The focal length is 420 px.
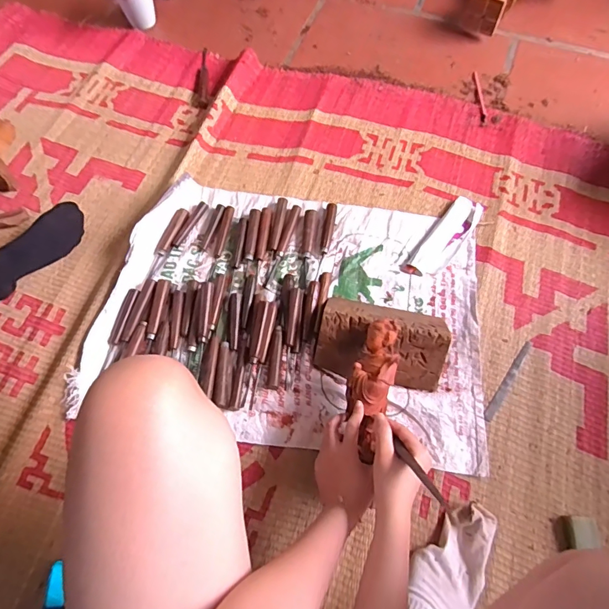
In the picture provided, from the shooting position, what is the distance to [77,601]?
1.091ft

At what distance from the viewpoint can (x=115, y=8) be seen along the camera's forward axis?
1.138 m

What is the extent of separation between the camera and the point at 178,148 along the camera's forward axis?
911 millimetres

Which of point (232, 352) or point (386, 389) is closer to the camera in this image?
point (386, 389)

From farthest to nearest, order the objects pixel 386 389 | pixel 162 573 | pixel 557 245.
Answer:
pixel 557 245, pixel 386 389, pixel 162 573

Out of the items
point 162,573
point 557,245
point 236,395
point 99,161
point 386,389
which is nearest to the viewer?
point 162,573

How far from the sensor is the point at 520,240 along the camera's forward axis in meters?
0.811

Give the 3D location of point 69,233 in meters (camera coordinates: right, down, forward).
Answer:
(-0.444, -0.134, 0.792)

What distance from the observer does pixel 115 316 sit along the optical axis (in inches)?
29.15

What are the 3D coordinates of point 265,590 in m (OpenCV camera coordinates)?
(-0.034, 0.246, 0.360)

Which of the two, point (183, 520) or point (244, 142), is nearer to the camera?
point (183, 520)

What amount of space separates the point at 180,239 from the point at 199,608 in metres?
0.623

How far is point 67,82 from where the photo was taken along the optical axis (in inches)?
39.90

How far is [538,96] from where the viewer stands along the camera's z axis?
0.958 meters

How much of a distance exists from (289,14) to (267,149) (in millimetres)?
463

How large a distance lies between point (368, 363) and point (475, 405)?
8.01 inches

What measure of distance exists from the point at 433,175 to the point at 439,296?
0.938 ft

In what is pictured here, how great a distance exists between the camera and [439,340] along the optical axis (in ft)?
2.182

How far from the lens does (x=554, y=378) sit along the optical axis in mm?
704

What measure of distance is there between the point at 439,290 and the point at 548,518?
15.38 inches

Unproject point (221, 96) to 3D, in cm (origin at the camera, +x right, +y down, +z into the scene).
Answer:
(-18.5, -46.3, 93.4)

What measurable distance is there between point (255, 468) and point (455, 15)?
3.902 feet

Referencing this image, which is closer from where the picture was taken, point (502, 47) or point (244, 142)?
point (244, 142)
